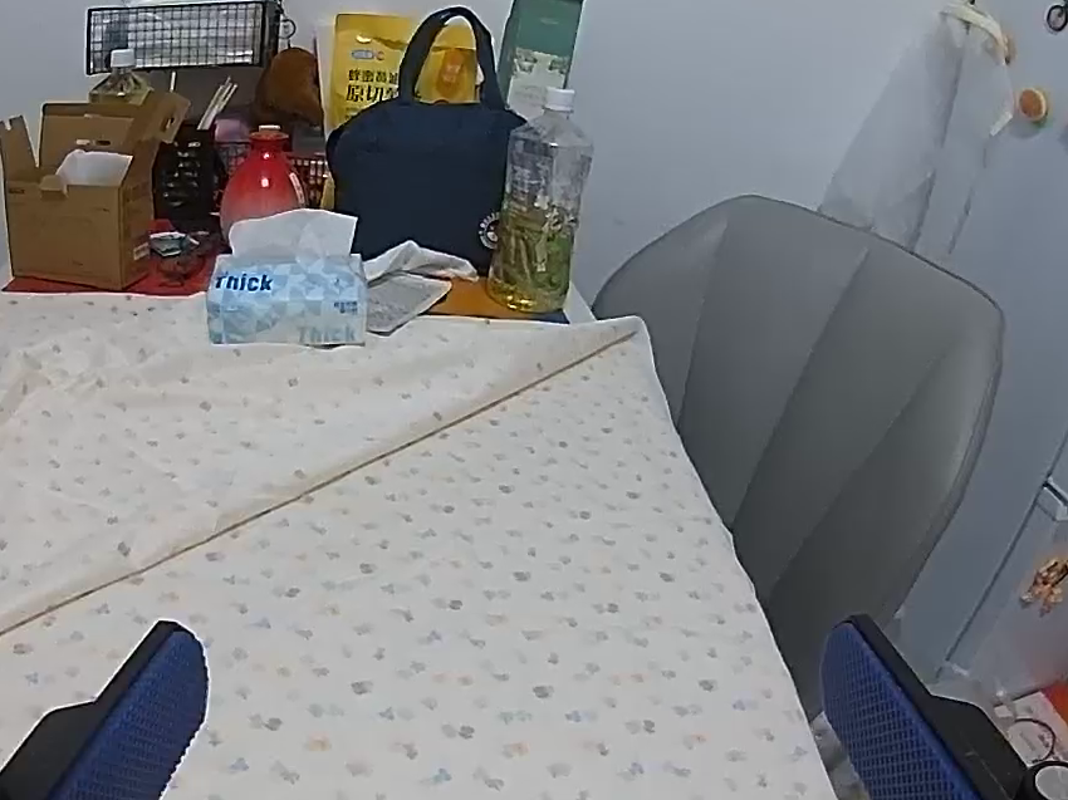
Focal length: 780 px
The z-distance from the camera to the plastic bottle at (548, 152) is seven hundred thirty-three millimetres.
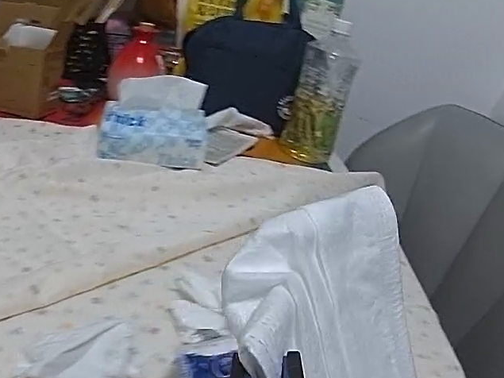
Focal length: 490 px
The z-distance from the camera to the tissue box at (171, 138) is five hundred eighty millimetres.
